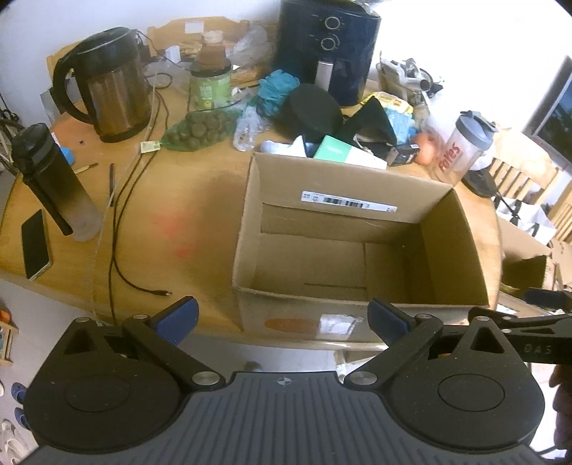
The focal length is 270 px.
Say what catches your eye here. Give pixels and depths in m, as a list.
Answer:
- kettle (107, 89): 0.390 m
- black cloth (372, 123): 0.428 m
- white sock (275, 146): 0.452 m
- teal bath pouf (277, 86): 0.489 m
- round wooden table (186, 200): 0.428 m

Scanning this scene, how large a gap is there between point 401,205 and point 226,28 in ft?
2.78

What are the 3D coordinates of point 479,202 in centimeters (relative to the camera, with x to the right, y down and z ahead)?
(47.5, -8.4, 51.6)

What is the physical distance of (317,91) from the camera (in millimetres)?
478

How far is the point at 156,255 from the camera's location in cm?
37.3

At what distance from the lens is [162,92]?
601 millimetres

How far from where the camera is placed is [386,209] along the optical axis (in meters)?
0.32

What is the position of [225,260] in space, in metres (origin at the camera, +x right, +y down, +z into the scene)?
(-0.086, 0.035, 0.383)

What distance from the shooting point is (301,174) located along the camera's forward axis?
28.7 centimetres

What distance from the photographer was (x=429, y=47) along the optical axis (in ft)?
2.17

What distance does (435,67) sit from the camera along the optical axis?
0.62 meters

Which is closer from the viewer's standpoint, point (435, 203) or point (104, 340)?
point (104, 340)

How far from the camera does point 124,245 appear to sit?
0.38 meters

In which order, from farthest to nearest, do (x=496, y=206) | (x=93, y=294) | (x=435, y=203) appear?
1. (x=496, y=206)
2. (x=93, y=294)
3. (x=435, y=203)

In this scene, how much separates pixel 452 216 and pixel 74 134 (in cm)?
83.5

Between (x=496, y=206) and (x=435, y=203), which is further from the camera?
(x=496, y=206)

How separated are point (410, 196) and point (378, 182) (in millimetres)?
51

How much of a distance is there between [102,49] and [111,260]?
0.40 metres
